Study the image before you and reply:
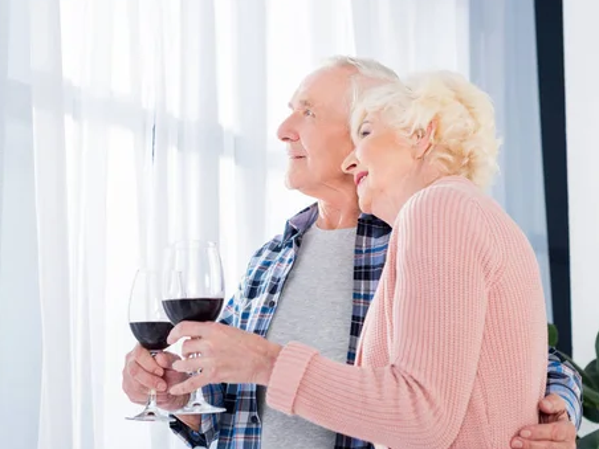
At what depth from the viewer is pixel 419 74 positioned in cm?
156

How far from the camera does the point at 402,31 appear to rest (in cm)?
338

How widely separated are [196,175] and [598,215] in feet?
7.18

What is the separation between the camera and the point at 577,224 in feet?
13.3

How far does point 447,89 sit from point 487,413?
0.54 m

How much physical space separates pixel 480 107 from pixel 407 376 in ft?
1.69

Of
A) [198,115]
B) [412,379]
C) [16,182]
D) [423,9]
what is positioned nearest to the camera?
[412,379]

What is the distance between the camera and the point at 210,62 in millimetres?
2493

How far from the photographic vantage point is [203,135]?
2474 mm

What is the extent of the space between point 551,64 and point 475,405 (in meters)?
3.24

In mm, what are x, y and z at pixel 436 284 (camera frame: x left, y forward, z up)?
(-174, 1183, -76)

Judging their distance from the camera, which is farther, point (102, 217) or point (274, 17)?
point (274, 17)

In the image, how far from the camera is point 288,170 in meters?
2.08

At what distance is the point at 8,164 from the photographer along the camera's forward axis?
75.3 inches

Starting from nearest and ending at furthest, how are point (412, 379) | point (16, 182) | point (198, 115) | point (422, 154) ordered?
point (412, 379) → point (422, 154) → point (16, 182) → point (198, 115)

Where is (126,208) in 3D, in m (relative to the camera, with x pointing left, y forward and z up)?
(0.42, 2.27, 0.04)

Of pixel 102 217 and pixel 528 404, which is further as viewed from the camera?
pixel 102 217

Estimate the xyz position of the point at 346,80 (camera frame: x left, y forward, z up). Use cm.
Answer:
(-10, 207, 32)

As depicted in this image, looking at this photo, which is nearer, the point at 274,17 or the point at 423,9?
the point at 274,17

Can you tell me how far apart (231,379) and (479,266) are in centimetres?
38

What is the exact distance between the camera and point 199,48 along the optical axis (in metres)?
2.48

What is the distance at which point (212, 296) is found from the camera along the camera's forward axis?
1407 mm

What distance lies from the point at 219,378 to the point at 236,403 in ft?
1.71
